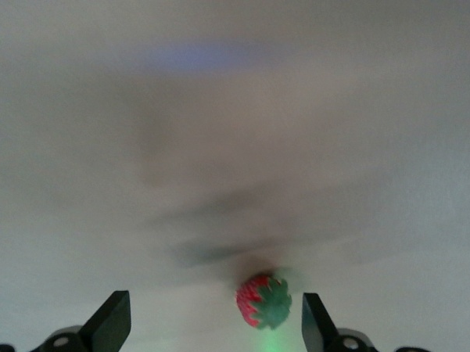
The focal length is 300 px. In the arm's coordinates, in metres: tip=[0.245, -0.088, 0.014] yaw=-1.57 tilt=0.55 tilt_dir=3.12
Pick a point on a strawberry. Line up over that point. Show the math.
Strawberry: pixel (263, 300)
Where the gripper would land: (220, 264)
Error right in the image ≈ 0.025 m
Error up in the image ≈ -0.009 m
Image right, in the arm's axes = (cos(yaw), sin(yaw)) = (cos(-1.57), sin(-1.57)) = (0.001, -1.000)
Image up, in the arm's axes = (-sin(yaw), cos(yaw)) = (1.000, 0.001)
Move = error right × image right + error up × image up = 0.025 × (0.001, -1.000) + (-0.009) × (1.000, 0.001) = (-0.009, -0.025) m
Goal = tip + move = (0.245, -0.088) + (-0.009, -0.025) = (0.236, -0.113) m
Distance to move = √((-0.009)² + (-0.025)²) = 0.027 m
Lined up to begin with (within 0.02 m)? 0.027 ≥ 0.02, so no
